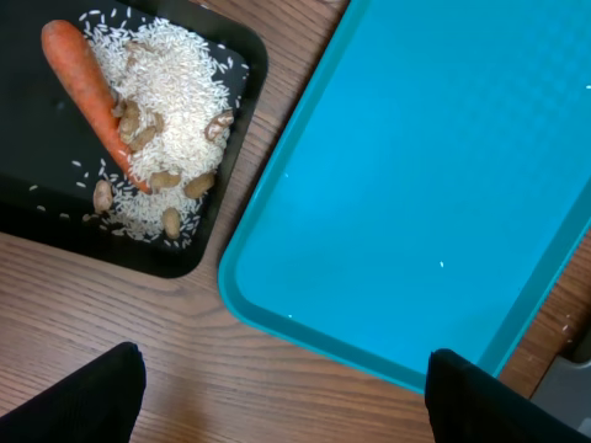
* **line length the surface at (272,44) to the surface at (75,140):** 16.6 centimeters
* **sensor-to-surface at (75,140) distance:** 29.3 centimeters
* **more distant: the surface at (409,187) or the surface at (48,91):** The surface at (409,187)
